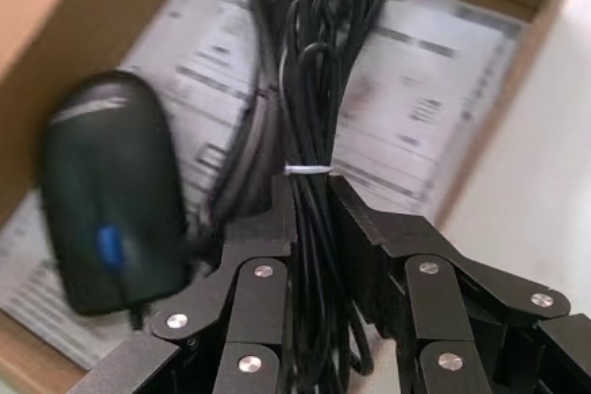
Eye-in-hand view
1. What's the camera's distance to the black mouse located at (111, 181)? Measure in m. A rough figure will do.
About 0.24 m
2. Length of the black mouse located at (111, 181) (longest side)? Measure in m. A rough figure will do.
About 0.10 m
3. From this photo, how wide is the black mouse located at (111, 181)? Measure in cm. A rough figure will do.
About 6 cm
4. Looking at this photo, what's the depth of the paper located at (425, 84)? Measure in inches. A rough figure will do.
About 10 in
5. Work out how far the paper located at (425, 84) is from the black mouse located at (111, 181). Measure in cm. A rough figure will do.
About 14 cm
